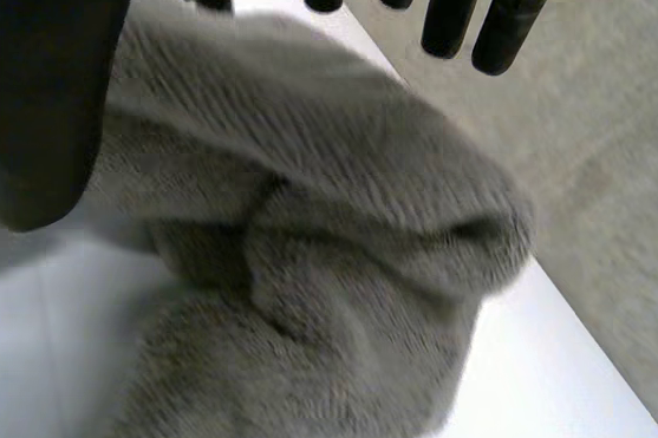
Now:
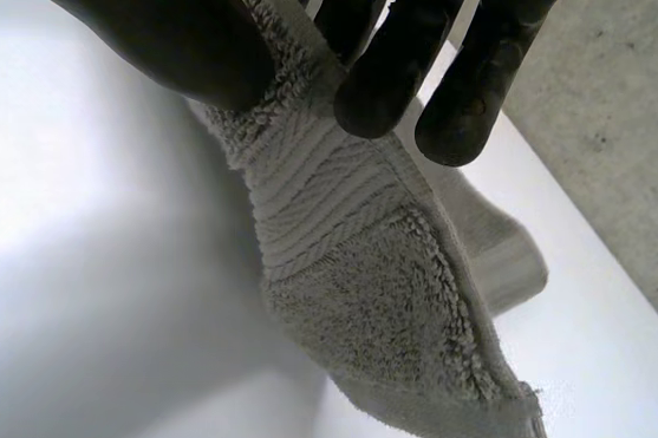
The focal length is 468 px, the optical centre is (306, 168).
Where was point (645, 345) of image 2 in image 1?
out of view
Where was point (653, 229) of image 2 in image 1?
out of view
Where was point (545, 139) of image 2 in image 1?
[610, 327]
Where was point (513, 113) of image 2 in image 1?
[566, 287]
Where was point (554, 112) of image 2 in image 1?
[622, 294]
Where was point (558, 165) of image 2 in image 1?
[630, 365]
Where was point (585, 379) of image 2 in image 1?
out of view
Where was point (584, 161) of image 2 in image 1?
out of view
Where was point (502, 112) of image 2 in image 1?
[552, 285]
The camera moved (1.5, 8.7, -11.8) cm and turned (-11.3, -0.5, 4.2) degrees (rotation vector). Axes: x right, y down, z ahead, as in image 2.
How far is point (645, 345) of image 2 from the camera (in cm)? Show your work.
In image 1: out of view, so can't triangulate
Estimated depth: about 50.7 cm
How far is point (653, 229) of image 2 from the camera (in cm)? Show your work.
In image 1: out of view, so can't triangulate
Estimated depth: about 56.9 cm
